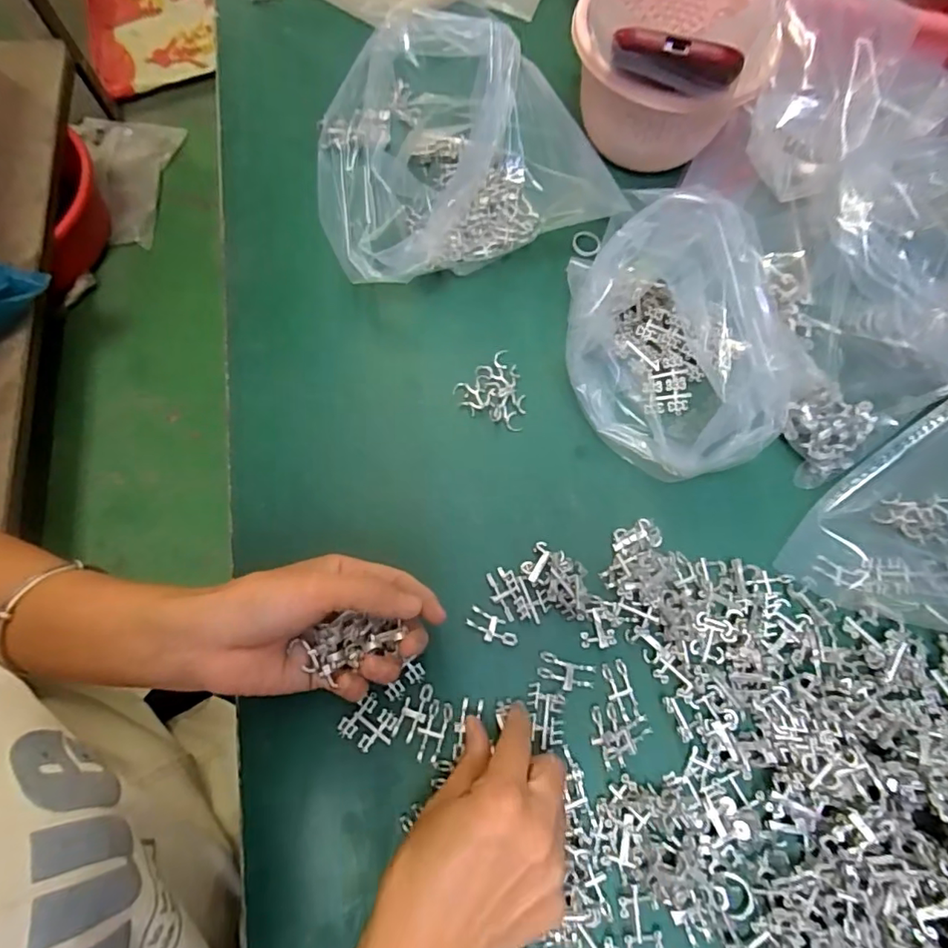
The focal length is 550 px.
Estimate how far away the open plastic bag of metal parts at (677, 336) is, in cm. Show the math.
Opposite edges: (674, 190), (674, 482)
Physical span ≈ 17.7 cm
Span in the image = 482 - 190 = 292 px
Depth = focal length · physical span / span in the image = 550 · 17.7 / 292 = 33.3 cm
